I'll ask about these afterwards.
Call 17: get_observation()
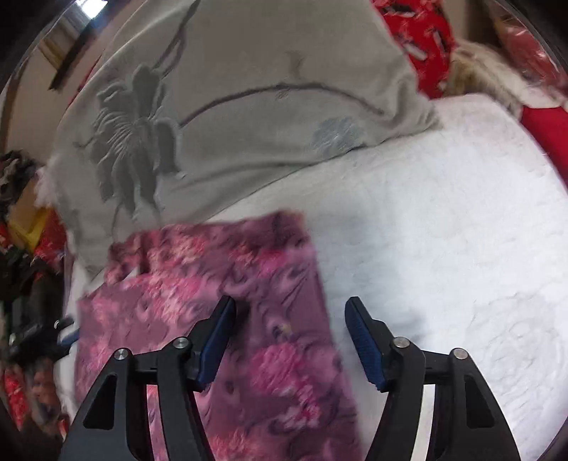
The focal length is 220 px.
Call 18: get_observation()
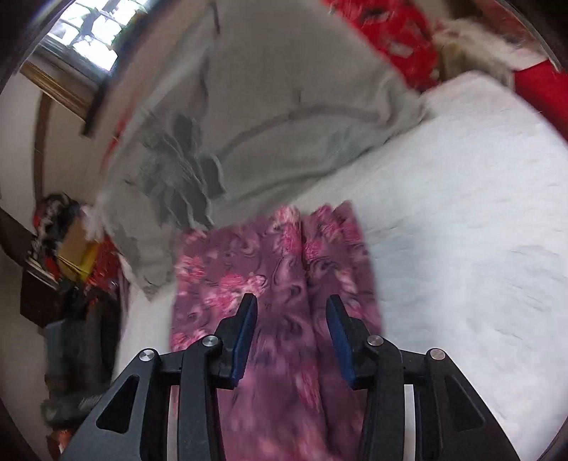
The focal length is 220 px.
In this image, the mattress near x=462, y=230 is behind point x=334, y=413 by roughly 2.8 centimetres.
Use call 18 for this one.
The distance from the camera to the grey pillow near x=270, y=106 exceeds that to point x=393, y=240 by 2.7 centimetres.
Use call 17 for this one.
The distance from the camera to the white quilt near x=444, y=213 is 12.3 centimetres.
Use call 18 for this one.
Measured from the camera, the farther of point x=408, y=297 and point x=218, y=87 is point x=218, y=87.
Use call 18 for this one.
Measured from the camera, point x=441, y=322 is 10.5 centimetres away.
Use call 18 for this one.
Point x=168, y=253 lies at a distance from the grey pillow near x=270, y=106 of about 28.2 centimetres.
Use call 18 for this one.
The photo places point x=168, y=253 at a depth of 33.2 centimetres.
